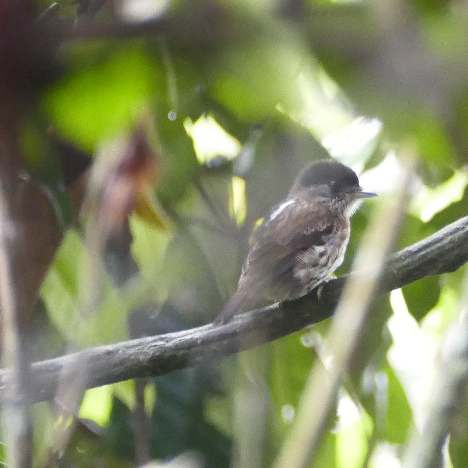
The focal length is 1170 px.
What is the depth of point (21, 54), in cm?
32.6
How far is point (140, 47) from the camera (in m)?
0.332
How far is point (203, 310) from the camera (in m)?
0.622
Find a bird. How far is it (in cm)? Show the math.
Pixel: (299, 239)
Edge pixels: (220, 323), (351, 169)
Span in the image = √((351 - 220)² + (323 - 169)²) = 202 px
Real span ≈ 11.7 cm
Depth = focal length × real span / span in the image = 1170 × 11.7 / 202 = 67.8 cm
